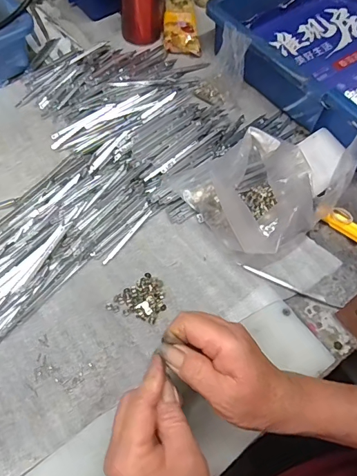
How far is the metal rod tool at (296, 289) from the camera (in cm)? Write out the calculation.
Edges: (241, 266), (339, 309)
Actual size parallel to the image plane ≈ 10.9 cm
Size in pixels = √((339 − 241)² + (309 − 266)²) = 107 px
Focal length ≈ 400 px
Distance = focal length × actual size / size in pixels = 400 × 10.9 / 107 = 40.7 cm
